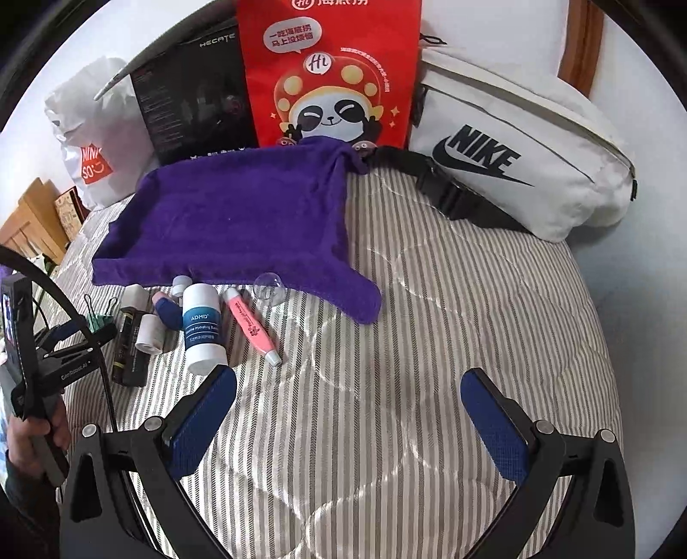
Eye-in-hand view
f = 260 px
> How far away does pixel 363,479 sit from the point where this was shot? Use millimetres. Roughly is fine. Leave out the unit.
156
> Does pixel 240,81 or pixel 177,314 sit farther from the camera?
pixel 240,81
> Order pixel 232,349 and pixel 348,261 by distance to the camera: which is closest?
pixel 232,349
> How far does pixel 274,311 lie from the point of view of this shot? Use millimetres. Roughly is fine. Leave out the unit.
231
> From this vantage point, how far off is pixel 327,343? Use millimetres. Roughly is fine. Leave out the unit.
215
> Say how far pixel 274,311 is from pixel 240,81. Use millimetres. Roughly is fine. Leave out the unit.
330
